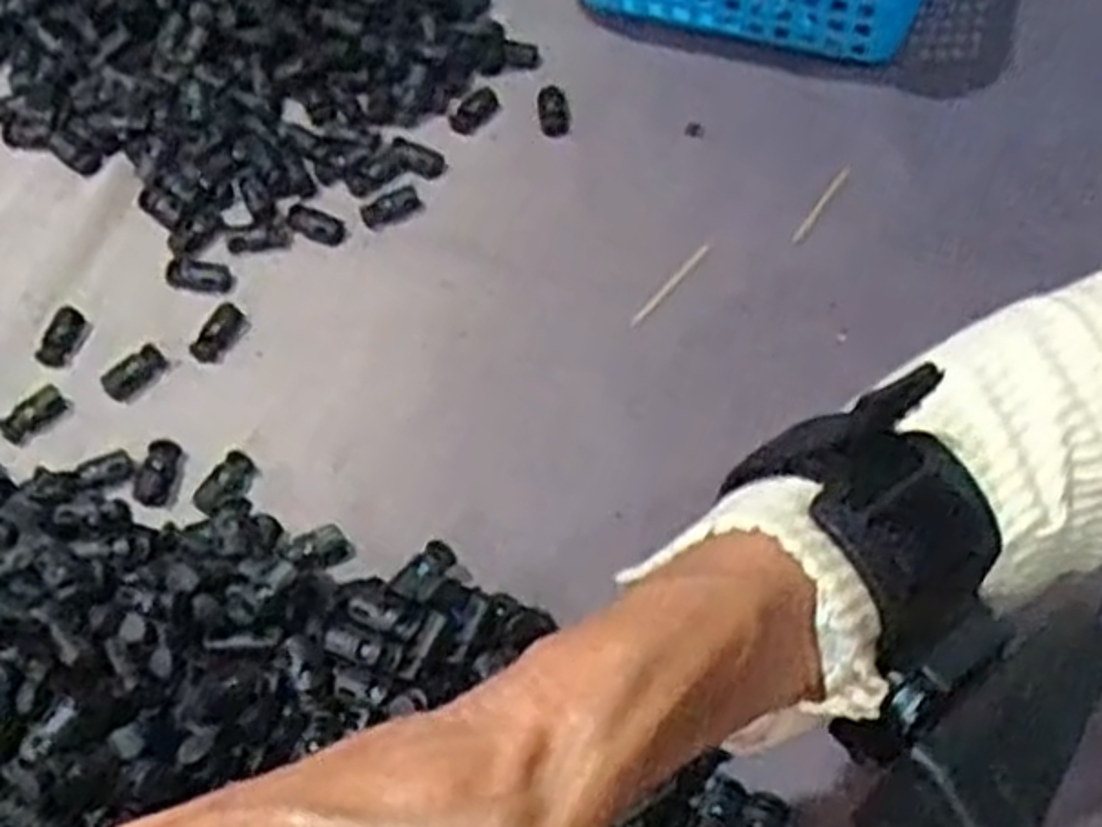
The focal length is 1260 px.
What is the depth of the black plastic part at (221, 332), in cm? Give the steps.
Edge pixels: (239, 308), (197, 362)
Actual size: about 2.9 cm
Size in pixels = sqrt((239 - 197)^2 + (362 - 308)^2) = 68 px
Distance from the camera = focal length * actual size / size in pixels = 1260 * 2.9 / 68 = 53.7 cm
